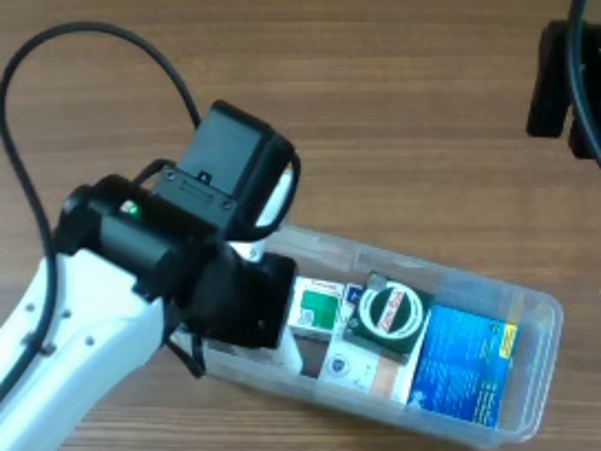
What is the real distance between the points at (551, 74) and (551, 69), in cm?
0.3
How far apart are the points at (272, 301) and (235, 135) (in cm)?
14.5
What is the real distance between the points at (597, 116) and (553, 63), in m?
0.038
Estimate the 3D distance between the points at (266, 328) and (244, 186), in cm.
12.4
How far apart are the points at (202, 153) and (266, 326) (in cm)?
15.0
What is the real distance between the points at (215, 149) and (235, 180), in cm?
2.1
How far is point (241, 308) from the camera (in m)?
0.669
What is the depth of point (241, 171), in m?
0.568
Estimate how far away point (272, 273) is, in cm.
68.4
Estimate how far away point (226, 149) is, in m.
0.569
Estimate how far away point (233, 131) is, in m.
0.569
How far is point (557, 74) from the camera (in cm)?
55.6
